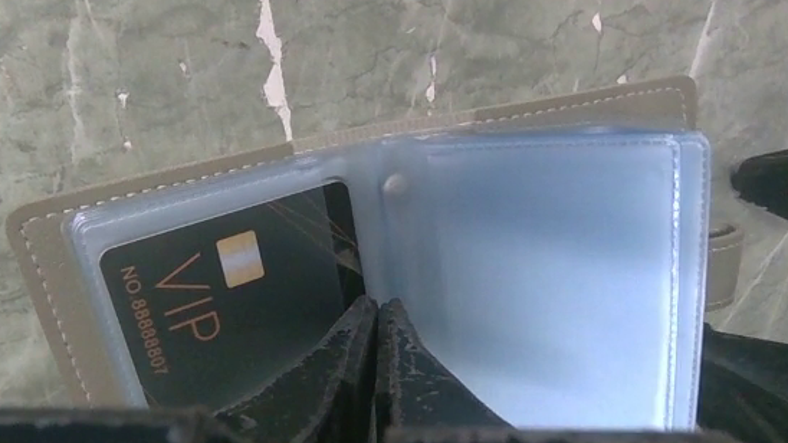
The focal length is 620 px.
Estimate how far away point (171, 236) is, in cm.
12.6
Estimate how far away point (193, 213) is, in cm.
12.8
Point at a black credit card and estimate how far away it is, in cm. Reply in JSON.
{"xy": [232, 288], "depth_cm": 13.3}
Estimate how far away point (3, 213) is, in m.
0.123
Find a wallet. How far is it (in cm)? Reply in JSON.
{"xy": [512, 216], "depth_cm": 13.8}
